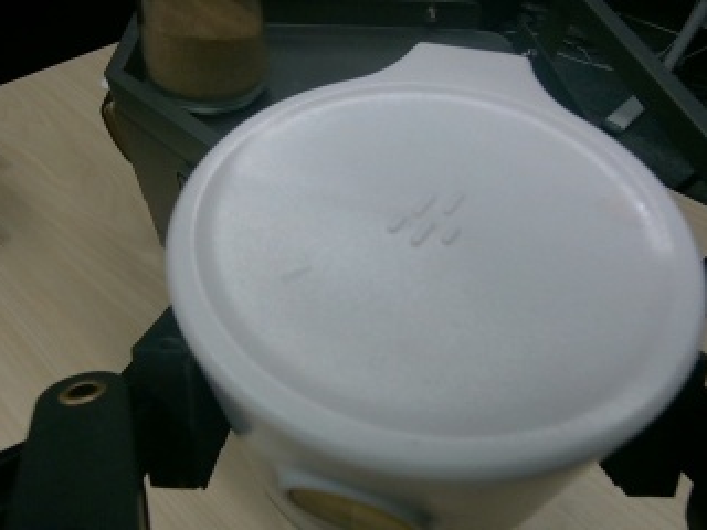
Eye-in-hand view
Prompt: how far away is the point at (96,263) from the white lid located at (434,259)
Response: Approx. 323 mm.

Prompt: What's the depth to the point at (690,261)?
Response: Approx. 69 mm.

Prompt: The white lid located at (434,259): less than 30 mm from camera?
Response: No.

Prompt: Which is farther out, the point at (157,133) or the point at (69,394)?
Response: The point at (157,133).

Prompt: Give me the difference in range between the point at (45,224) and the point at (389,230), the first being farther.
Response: Approx. 277 mm.

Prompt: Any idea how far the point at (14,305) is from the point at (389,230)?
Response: Approx. 324 mm.

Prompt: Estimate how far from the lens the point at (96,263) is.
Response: Approx. 331 mm.

